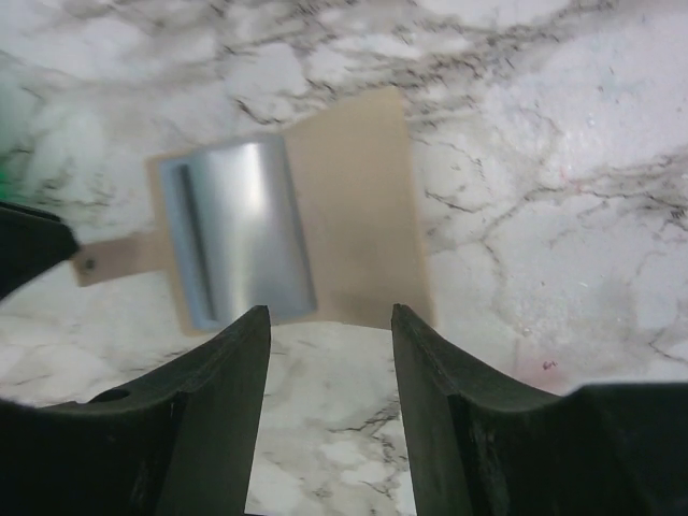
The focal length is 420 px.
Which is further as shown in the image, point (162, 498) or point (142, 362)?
point (142, 362)

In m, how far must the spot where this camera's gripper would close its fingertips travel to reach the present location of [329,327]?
0.089

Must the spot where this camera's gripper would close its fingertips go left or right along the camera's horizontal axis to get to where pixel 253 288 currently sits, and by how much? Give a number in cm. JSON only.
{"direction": "left", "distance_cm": 4.3}

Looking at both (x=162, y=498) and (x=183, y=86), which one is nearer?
(x=162, y=498)

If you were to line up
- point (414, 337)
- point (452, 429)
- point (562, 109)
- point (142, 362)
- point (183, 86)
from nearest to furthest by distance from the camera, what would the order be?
point (452, 429)
point (414, 337)
point (562, 109)
point (183, 86)
point (142, 362)

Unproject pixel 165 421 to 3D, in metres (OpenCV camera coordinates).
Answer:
(-0.027, 0.024, 0.063)

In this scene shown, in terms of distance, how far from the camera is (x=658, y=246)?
8.15 inches

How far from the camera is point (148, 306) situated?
250 millimetres

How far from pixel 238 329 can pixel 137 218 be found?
16.1 centimetres

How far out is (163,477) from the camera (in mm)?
63

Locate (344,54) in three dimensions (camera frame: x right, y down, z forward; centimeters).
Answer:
(-0.1, -10.5, 21.5)

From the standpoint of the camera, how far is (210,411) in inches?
3.28

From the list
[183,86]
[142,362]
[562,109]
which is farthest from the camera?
[142,362]

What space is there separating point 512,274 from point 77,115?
0.845ft

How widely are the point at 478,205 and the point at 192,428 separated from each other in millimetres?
180

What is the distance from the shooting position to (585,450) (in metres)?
0.035

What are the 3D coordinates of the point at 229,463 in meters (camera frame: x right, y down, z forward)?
(-0.027, 0.046, 0.096)

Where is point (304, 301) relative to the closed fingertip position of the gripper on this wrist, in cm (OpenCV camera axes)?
(-1.6, 0.2, 7.6)

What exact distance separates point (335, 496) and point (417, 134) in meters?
0.213

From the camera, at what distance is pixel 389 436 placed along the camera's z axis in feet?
0.790

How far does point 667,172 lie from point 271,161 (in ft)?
0.635

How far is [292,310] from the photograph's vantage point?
0.225 meters

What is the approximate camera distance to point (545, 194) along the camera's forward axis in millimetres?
211

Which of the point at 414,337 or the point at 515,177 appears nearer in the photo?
the point at 414,337

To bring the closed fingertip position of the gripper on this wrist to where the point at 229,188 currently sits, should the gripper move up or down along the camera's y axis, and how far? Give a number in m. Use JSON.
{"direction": "up", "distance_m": 0.056}

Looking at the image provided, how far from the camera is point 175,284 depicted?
243mm

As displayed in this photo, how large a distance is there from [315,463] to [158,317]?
0.128 meters
